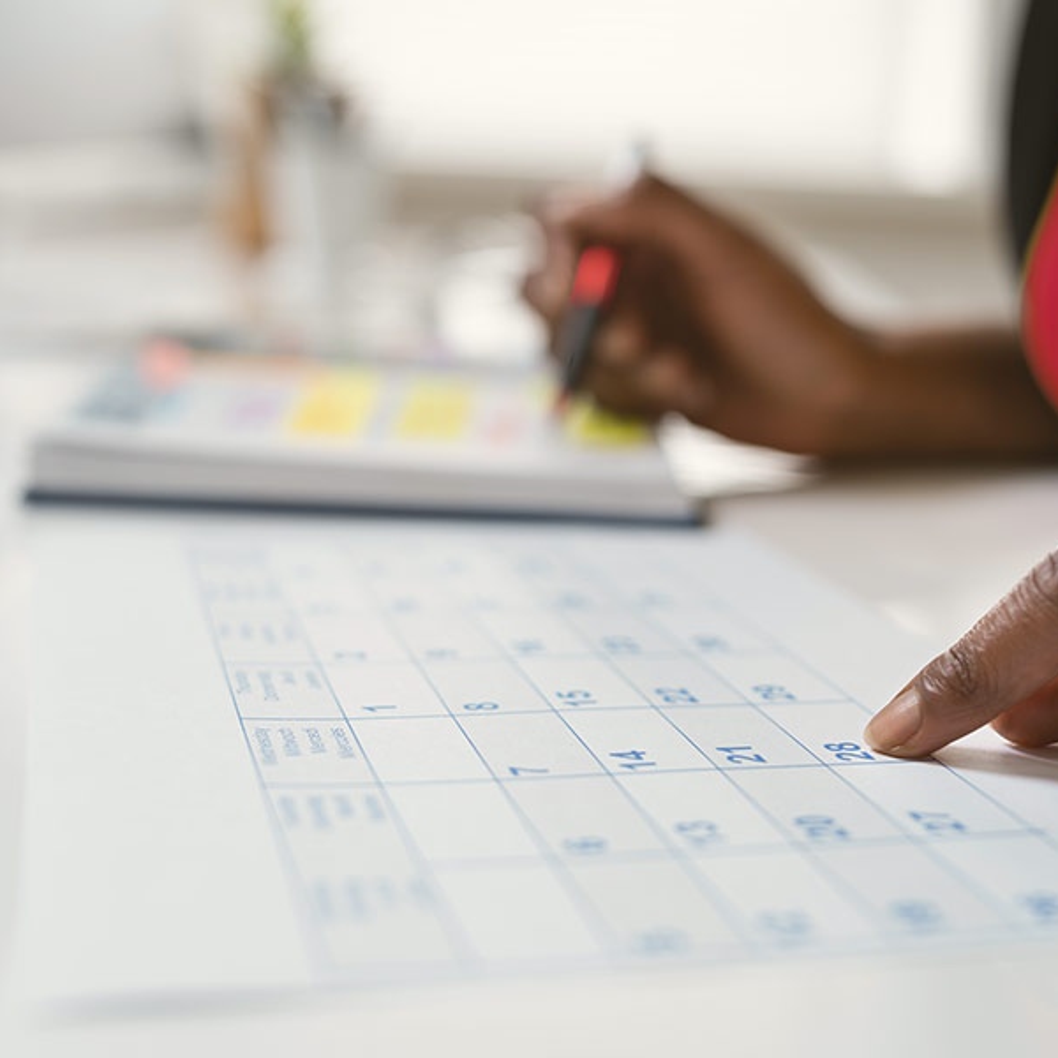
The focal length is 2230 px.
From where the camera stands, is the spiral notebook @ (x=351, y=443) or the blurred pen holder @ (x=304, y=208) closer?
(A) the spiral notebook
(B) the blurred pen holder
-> (A) the spiral notebook
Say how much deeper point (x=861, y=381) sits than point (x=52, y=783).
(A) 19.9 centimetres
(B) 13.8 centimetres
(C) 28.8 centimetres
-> (C) 28.8 centimetres
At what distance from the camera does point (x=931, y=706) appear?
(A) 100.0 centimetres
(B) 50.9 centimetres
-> (B) 50.9 centimetres
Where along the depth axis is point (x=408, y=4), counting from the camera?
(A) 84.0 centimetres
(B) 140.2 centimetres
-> (B) 140.2 centimetres
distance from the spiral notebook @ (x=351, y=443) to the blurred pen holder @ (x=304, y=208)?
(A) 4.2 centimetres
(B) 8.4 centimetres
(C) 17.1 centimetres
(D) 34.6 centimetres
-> (D) 34.6 centimetres
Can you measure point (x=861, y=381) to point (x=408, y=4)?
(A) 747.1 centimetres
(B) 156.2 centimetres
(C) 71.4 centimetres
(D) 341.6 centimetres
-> (C) 71.4 centimetres
